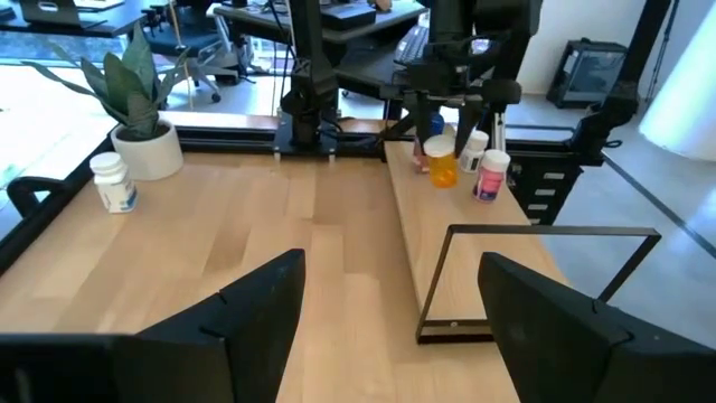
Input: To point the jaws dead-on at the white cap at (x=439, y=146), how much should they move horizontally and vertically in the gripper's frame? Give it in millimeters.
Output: right: 102 / down: 46
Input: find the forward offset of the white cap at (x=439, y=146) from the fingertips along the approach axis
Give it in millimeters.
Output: 431
